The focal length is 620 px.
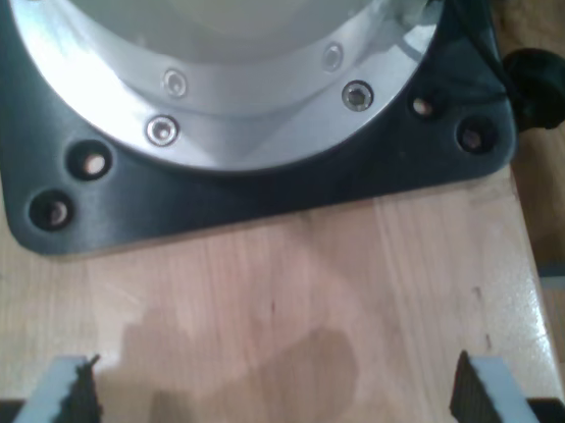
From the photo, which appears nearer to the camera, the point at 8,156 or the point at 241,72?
the point at 241,72

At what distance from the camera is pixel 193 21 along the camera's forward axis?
0.291ft

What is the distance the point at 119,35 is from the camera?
99mm

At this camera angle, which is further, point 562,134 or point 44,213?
point 562,134

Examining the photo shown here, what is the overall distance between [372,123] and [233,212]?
0.046 metres

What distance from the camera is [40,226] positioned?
0.174 meters

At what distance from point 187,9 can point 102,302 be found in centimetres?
11.2

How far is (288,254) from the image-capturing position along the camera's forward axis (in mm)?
180

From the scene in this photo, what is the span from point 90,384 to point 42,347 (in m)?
0.057

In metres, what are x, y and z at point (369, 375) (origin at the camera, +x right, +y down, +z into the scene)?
(0.025, 0.046, 0.177)

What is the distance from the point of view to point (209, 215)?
175 mm

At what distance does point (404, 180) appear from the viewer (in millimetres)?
178

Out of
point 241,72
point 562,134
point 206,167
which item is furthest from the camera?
point 562,134

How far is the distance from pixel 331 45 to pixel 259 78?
1.5cm

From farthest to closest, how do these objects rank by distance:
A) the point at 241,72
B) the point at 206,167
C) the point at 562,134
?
the point at 562,134 > the point at 206,167 > the point at 241,72

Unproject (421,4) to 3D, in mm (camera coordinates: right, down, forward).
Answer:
(30, -45, 134)

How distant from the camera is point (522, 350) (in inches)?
7.04

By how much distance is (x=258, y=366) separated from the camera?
6.93 inches

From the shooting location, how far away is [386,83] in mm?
164

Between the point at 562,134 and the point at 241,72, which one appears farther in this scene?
the point at 562,134

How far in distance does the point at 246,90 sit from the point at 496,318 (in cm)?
10.6

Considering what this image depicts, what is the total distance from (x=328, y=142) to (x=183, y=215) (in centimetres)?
4.6

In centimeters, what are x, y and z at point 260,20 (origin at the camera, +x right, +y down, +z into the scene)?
(-0.3, -2.7, 9.0)
